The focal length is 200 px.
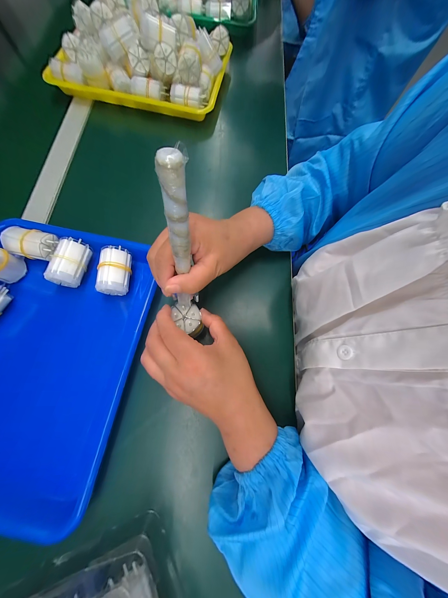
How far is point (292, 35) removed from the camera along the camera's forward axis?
927mm

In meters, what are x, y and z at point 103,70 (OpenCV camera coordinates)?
(-0.229, -0.434, 0.378)

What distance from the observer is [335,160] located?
26.2cm

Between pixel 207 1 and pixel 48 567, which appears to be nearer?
pixel 48 567

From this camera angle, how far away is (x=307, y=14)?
0.67 meters

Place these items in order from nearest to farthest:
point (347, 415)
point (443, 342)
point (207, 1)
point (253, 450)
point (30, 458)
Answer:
point (443, 342) → point (347, 415) → point (253, 450) → point (30, 458) → point (207, 1)

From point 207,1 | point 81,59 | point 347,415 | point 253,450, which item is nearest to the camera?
point 347,415

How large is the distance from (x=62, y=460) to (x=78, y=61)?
2.088ft

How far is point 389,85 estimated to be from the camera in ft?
1.88

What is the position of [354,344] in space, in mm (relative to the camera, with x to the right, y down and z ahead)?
(112, 39, 170)

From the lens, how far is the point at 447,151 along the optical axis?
133mm

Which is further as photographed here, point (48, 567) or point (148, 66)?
point (148, 66)

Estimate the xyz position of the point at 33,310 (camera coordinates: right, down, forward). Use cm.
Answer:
(-27.2, 1.6, 28.3)

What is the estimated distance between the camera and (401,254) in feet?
0.46

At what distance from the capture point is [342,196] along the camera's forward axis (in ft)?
0.89

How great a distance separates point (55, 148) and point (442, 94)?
0.63m

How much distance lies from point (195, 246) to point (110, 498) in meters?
0.30

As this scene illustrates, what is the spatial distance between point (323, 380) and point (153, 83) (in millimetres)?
560

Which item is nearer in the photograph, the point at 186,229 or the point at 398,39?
the point at 186,229

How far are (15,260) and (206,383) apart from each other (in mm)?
322

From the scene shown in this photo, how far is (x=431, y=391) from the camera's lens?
126 millimetres

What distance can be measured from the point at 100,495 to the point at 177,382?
0.18 m

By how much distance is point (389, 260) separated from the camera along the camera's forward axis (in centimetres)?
14.8
